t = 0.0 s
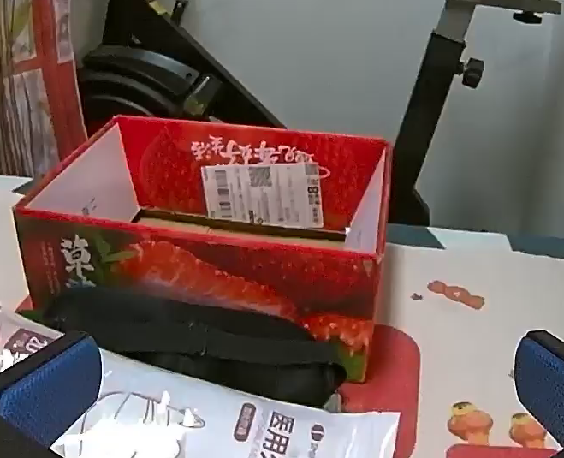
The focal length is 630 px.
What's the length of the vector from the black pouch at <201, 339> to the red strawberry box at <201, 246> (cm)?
7.3
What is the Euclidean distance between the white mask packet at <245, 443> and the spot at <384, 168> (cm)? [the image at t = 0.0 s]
31.2
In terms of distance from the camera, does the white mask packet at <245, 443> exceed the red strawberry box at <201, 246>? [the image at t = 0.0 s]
No.
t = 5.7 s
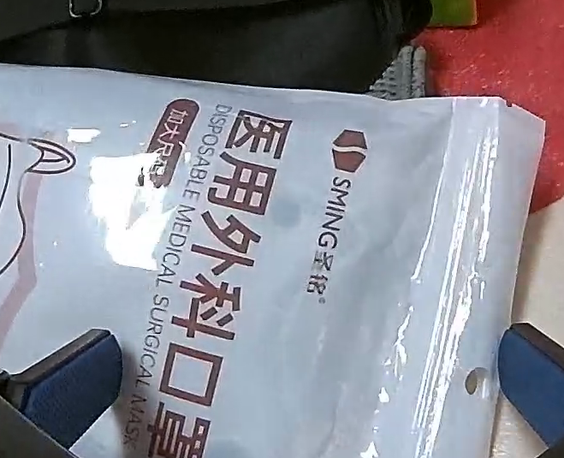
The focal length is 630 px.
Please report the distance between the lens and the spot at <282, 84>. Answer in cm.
20.7
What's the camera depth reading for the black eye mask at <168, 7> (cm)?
20.7
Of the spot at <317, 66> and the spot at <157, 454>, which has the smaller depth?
spot at <157, 454>
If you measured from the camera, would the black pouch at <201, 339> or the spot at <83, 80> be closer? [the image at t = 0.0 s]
black pouch at <201, 339>
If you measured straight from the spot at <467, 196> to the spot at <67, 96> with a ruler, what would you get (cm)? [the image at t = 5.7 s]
11.8
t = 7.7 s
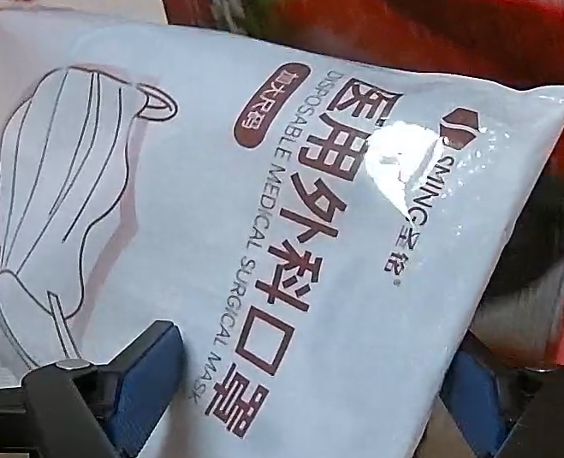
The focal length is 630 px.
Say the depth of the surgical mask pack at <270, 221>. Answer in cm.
13.6
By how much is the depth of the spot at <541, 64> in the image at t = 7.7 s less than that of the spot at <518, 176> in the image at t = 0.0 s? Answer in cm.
116.9
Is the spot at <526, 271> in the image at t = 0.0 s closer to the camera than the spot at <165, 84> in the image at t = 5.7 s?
No.
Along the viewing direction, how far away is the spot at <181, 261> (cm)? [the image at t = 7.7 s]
14.6
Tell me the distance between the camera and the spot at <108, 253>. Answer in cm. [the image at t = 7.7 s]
15.7
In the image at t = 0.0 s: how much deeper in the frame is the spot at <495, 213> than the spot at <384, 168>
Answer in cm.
87.7
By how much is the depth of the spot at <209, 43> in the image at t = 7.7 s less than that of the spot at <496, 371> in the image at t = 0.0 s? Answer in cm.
37.5
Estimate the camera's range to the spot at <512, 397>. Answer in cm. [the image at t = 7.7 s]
9.1
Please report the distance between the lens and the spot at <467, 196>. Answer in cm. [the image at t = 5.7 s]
15.8
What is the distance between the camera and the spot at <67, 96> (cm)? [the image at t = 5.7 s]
18.1
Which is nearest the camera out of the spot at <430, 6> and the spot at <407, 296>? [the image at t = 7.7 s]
spot at <407, 296>
